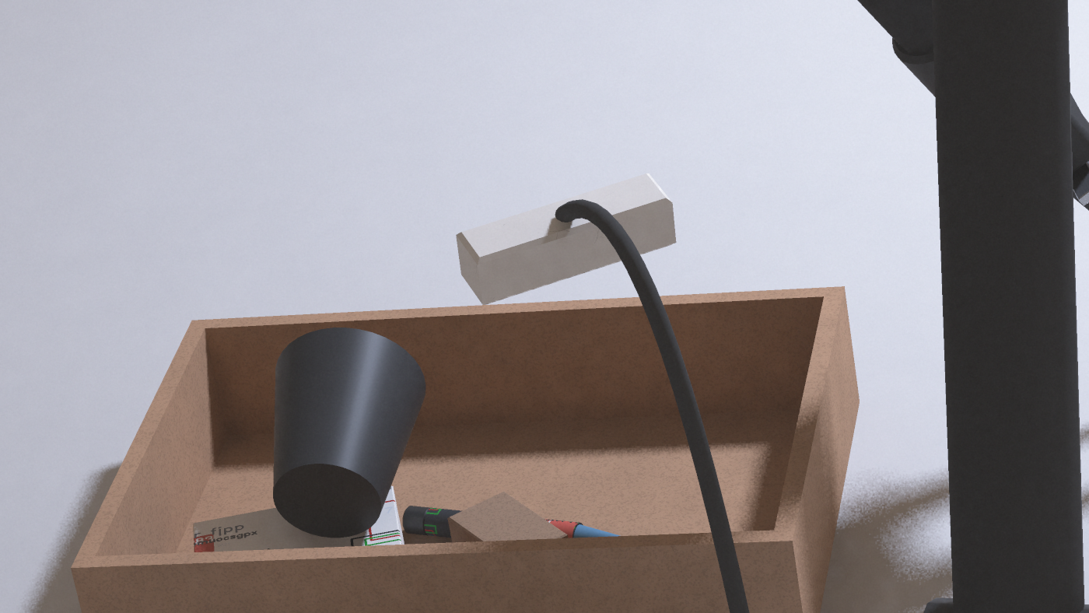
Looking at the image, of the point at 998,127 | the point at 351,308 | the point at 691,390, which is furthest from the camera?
the point at 351,308

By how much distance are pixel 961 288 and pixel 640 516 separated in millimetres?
451

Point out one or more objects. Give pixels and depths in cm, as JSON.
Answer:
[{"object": "cup", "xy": [341, 428], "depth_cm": 206.2}]

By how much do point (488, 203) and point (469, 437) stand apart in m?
0.30

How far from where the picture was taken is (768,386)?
2.20 meters

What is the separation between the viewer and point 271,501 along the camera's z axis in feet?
7.24

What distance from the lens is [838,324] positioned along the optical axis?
2.15 meters

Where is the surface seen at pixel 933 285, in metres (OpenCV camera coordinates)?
(0.231, -0.013, 2.315)

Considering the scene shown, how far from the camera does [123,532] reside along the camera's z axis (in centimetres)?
208.7

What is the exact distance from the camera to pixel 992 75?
1.69 meters

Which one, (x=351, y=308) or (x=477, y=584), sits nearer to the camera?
(x=477, y=584)

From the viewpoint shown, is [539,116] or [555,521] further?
[539,116]

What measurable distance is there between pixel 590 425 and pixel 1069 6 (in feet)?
1.90

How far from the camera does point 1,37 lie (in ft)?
9.36

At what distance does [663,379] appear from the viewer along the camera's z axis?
2211mm

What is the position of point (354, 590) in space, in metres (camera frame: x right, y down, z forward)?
(-0.098, 0.146, 2.011)

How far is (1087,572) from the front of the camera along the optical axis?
202.2 cm

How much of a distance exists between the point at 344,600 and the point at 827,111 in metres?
0.66
